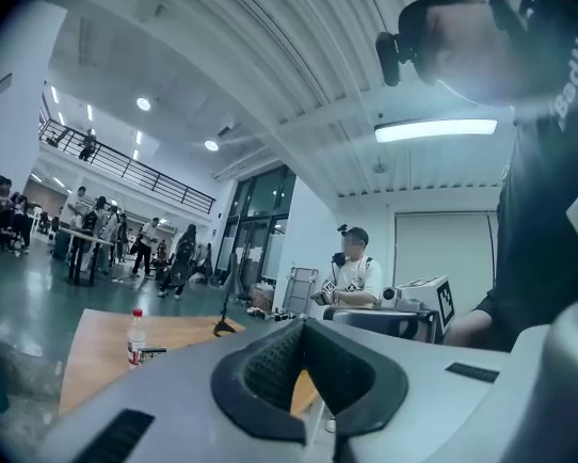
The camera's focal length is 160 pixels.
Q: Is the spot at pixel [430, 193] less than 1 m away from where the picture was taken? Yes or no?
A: No
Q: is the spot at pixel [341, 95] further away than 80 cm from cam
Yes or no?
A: Yes
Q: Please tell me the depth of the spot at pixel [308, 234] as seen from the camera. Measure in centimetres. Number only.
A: 351.1
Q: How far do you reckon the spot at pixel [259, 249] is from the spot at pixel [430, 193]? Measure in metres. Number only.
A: 4.305
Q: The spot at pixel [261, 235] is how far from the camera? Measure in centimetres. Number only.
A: 481.7
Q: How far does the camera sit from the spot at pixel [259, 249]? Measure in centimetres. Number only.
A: 465.8
